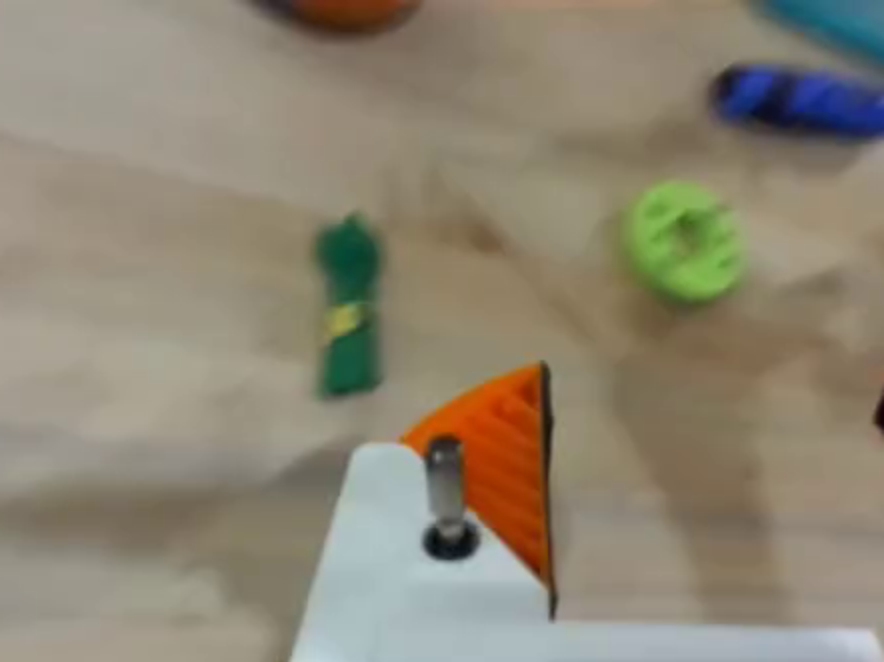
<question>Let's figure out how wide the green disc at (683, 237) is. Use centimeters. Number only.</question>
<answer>8.9</answer>
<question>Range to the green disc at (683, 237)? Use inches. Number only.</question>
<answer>20.7</answer>
